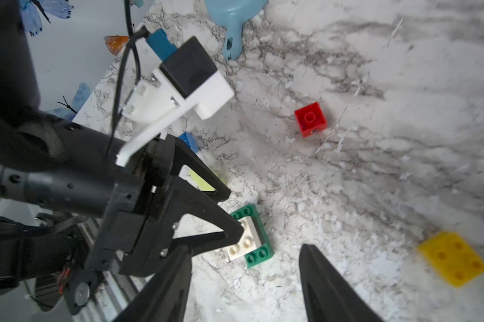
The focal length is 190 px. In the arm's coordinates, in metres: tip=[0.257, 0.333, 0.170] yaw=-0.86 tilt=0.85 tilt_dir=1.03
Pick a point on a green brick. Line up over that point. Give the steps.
Green brick: pixel (263, 254)
Spot straight below the gripper: (285, 235)
Gap right in the image: about -0.026 m
Gap up in the image: about -0.020 m
Image right, in the arm's axes = (cos(yaw), sin(yaw)) = (cos(-0.86), sin(-0.86)) = (0.652, -0.758)
Image up, in the arm's axes = (-sin(yaw), cos(yaw)) = (0.758, 0.652)
Move = gap right * image right + gap up * image up = -0.026 * (0.652, -0.758) + (-0.020) * (0.758, 0.652) = (-0.032, 0.007) m
Goal = tip + move = (0.257, 0.333) + (-0.032, 0.007) = (0.225, 0.340) m
Length of the move = sqrt((-0.032)^2 + 0.007^2) = 0.033 m
Already lined up (within 0.02 m)? 0.033 >= 0.02, so no
